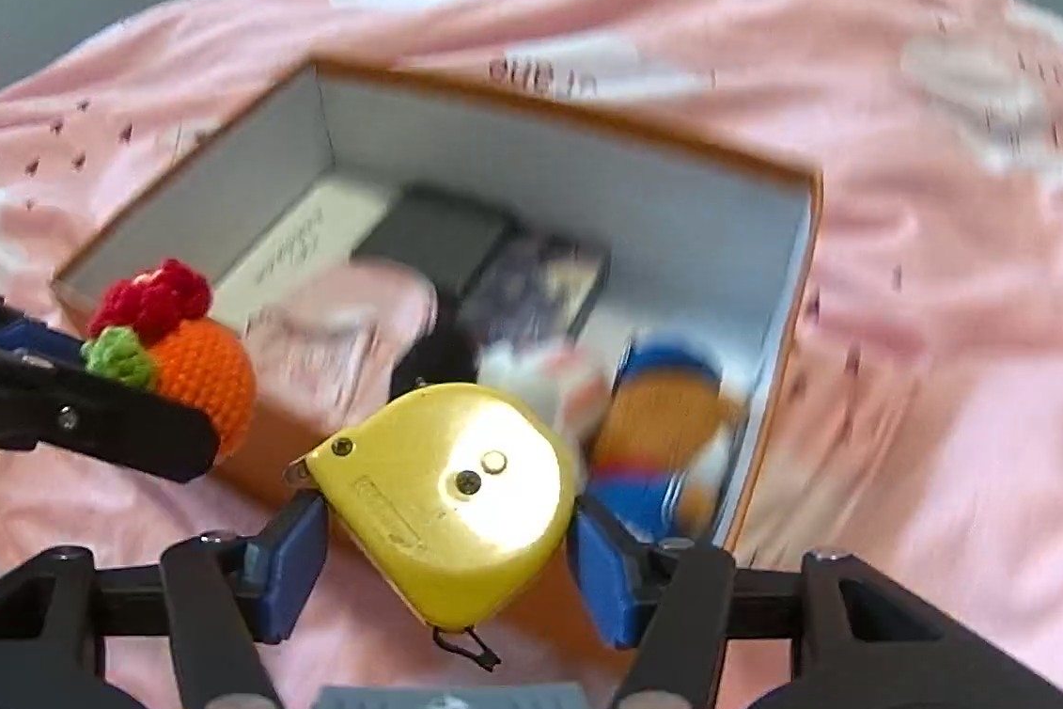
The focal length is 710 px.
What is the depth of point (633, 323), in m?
0.37
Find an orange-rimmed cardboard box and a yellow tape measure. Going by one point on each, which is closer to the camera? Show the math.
Orange-rimmed cardboard box: at (704, 227), depth ≈ 33.8 cm
Yellow tape measure: at (453, 490), depth ≈ 12.9 cm
Depths: 12.9 < 33.8
Closer: yellow tape measure
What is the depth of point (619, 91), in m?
0.46
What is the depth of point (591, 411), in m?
0.29
